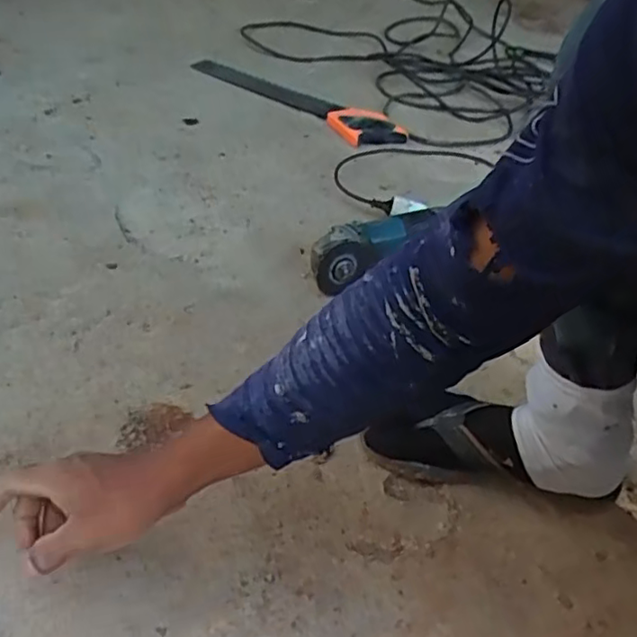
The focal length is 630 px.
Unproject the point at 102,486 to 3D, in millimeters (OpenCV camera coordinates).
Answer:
(-162, 126, 471)

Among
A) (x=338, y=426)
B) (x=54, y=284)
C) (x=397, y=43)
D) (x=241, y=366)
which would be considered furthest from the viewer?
(x=397, y=43)

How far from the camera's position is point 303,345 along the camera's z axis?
449 mm

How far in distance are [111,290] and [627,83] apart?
71.4 cm

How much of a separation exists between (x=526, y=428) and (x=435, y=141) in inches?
30.12

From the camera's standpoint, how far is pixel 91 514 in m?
0.46

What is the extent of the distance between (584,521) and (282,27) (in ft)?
4.67

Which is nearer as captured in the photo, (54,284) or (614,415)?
(614,415)

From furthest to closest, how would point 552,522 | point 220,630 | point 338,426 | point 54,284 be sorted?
point 54,284
point 552,522
point 220,630
point 338,426

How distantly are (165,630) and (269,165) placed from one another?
0.77m

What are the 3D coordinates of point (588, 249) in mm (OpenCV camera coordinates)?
(133, -34, 308)

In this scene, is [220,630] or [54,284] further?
[54,284]

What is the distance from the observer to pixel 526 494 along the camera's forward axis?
654 mm

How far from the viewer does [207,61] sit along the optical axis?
1.45 metres

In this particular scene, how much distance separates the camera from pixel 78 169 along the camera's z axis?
107.2cm

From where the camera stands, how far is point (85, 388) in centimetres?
71.1

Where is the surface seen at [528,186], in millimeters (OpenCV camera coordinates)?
(106, -66, 316)

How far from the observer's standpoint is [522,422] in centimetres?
62.4

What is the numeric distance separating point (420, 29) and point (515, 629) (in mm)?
1531

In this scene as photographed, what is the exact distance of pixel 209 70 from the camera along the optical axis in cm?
145.1

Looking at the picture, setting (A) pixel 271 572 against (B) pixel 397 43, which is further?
(B) pixel 397 43

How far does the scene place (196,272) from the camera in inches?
35.42

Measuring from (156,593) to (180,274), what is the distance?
455 millimetres
